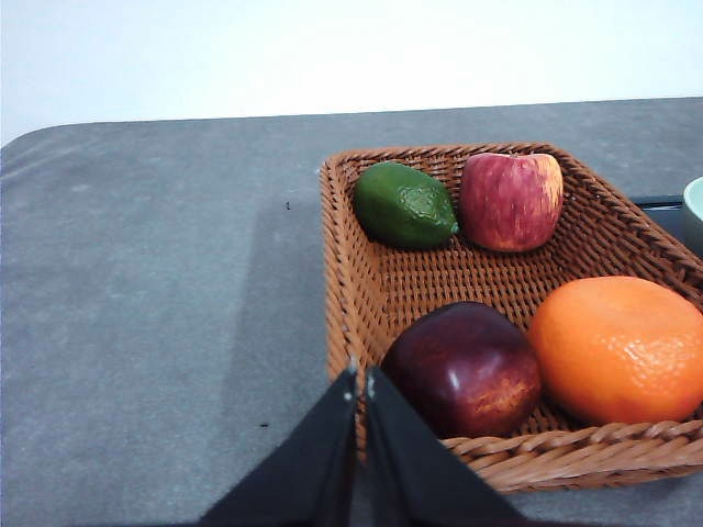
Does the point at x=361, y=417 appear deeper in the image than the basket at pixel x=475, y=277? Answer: No
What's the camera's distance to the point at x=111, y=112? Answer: 678 mm
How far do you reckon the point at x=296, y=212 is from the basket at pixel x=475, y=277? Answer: 187 mm
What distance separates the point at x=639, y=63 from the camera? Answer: 713 mm
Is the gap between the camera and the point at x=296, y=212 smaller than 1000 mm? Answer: Yes
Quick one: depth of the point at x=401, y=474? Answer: 79 mm
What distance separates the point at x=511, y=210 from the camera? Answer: 330 mm
